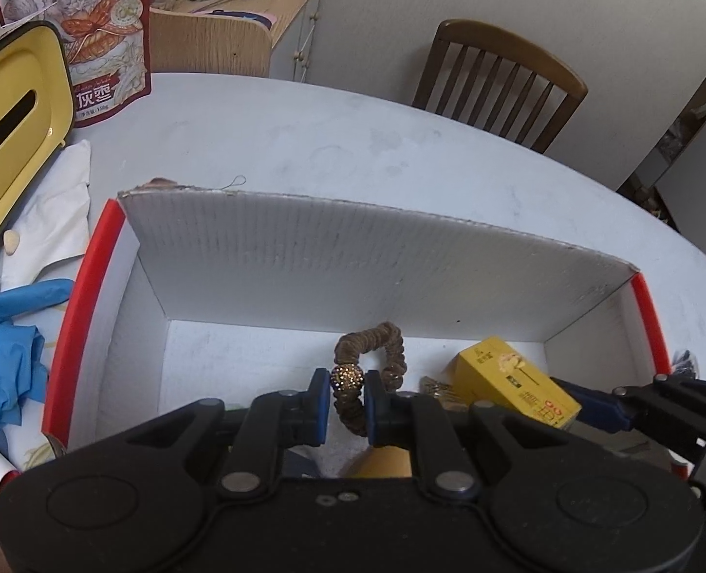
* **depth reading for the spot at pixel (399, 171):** 320mm
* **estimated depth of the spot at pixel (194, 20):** 298mm
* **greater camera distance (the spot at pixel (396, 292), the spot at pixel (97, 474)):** the spot at pixel (396, 292)
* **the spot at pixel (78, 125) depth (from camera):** 267mm
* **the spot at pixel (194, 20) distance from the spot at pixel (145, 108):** 121mm
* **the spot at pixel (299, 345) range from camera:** 214mm
